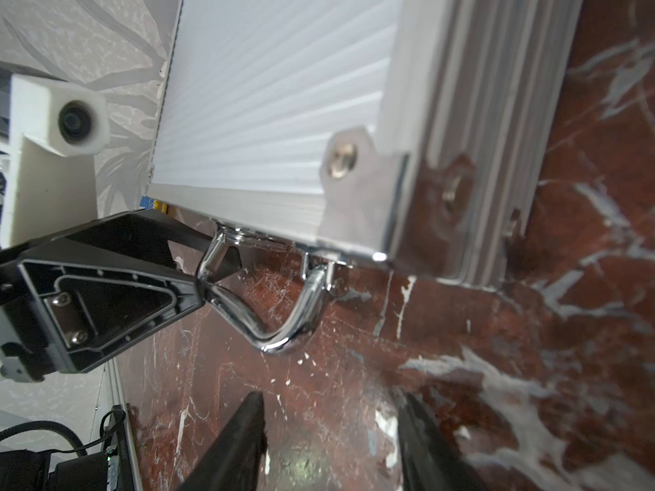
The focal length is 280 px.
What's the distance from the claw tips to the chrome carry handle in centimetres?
approx 2.5 centimetres
